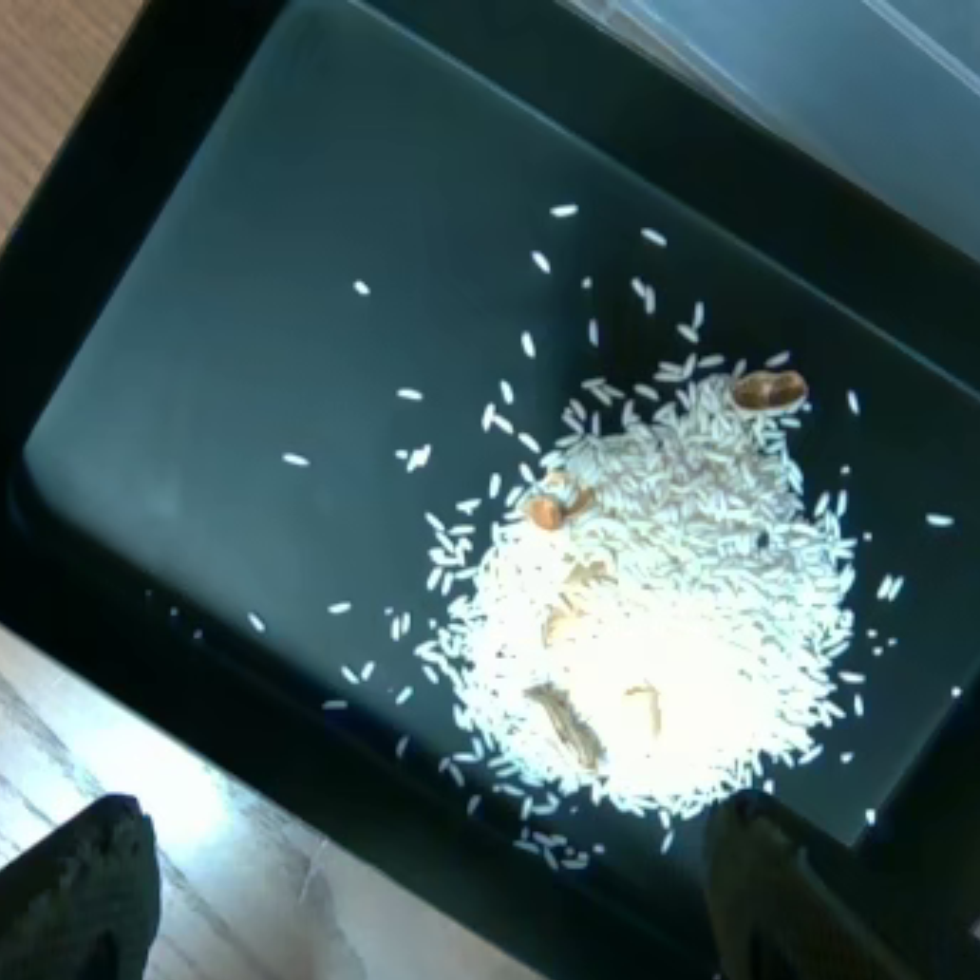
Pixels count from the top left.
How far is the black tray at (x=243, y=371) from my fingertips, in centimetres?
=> ~17.5 cm
